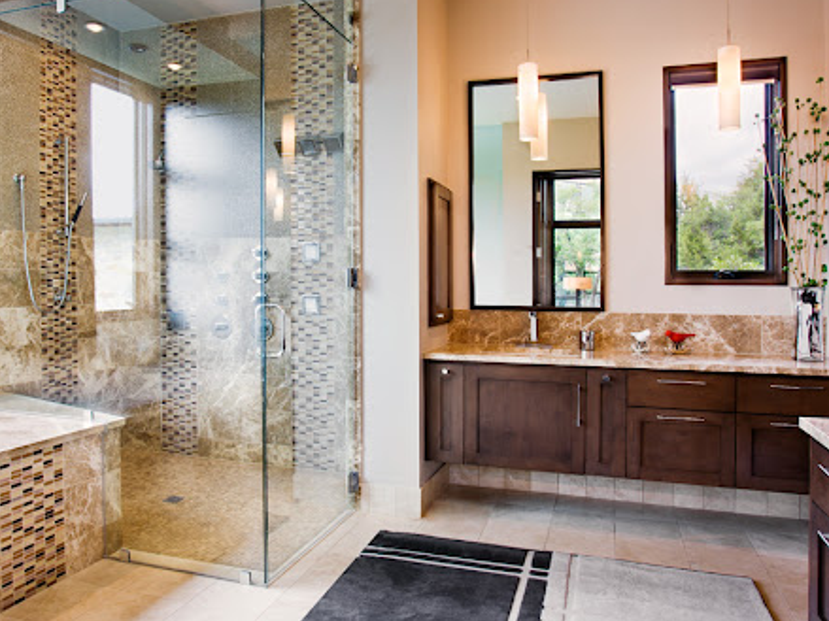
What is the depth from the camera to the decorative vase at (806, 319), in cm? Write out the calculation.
Edge pixels: (808, 286), (808, 361)
True span across the view: about 36.0 cm
Span in the image = 361 - 286 = 75 px
Focal length: about 650 px
Depth = focal length * true span / span in the image = 650 * 36.0 / 75 = 312.0 cm
